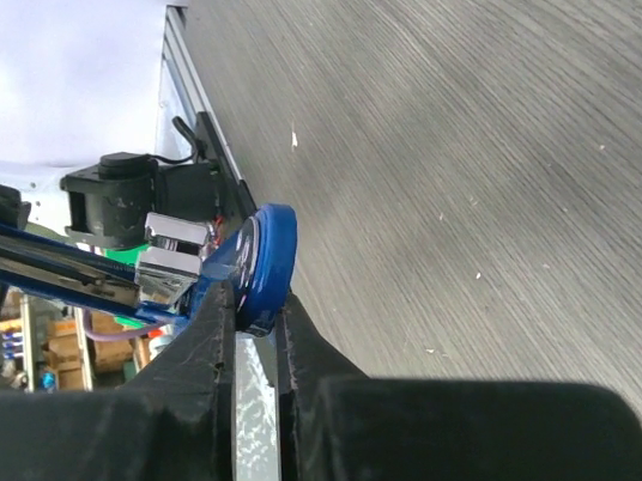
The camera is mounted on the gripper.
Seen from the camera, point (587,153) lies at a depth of 18.9 centimeters.
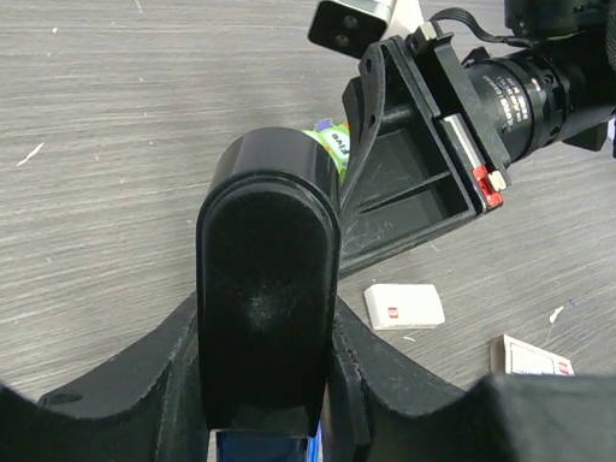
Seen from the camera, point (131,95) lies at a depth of 39.6 centimeters.
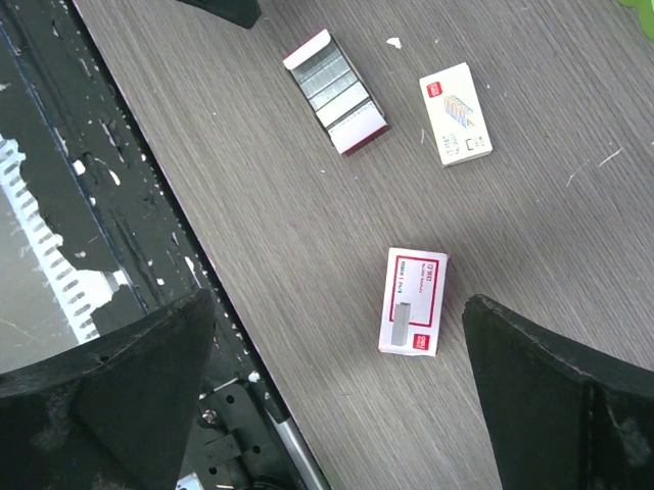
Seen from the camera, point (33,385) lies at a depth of 7.4 centimeters.
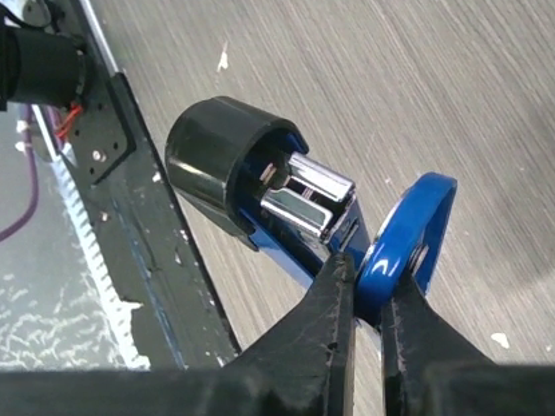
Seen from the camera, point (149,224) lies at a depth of 50.7 centimeters.
